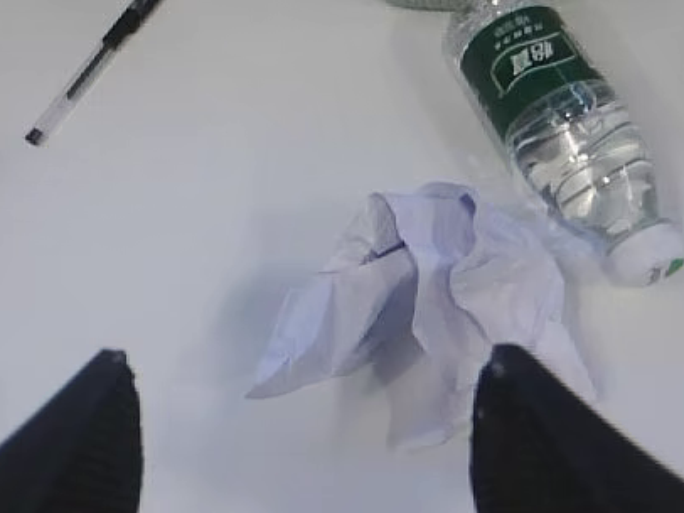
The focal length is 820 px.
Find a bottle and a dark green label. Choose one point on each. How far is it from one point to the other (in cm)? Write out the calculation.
Bottle: pixel (560, 125), depth ≈ 40.0 cm
Dark green label: pixel (528, 64), depth ≈ 41.3 cm
Offset across the image ≈ 3.4 cm
Depth offset = 41.3 - 40.0 = 1.3 cm
Total distance = √(offset across the image² + depth offset²) = √(3.4² + 1.3²) = 3.6 cm
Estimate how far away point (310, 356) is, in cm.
36.4
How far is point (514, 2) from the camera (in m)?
0.433
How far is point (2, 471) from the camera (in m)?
0.084
